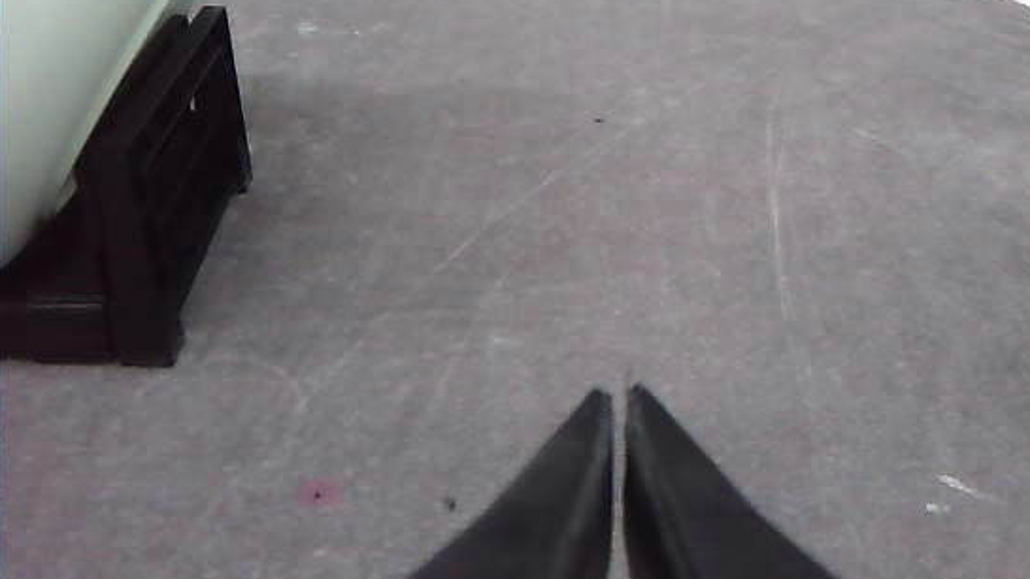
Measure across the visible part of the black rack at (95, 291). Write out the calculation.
True size ≈ 13.2 cm
Opposite edges: (67, 360), (215, 7)
Size in pixels = √((215 - 67)² + (360 - 7)²) = 383 px
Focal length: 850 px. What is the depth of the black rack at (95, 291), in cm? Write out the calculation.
Depth = focal length · true size / size in pixels = 850 · 13.2 / 383 = 29.3 cm
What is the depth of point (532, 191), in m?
0.390
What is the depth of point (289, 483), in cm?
24.7
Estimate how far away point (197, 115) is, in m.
0.301
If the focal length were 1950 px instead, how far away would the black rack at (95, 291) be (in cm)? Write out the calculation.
Depth = focal length · true size / size in pixels = 1950 · 13.2 / 383 = 67.2 cm
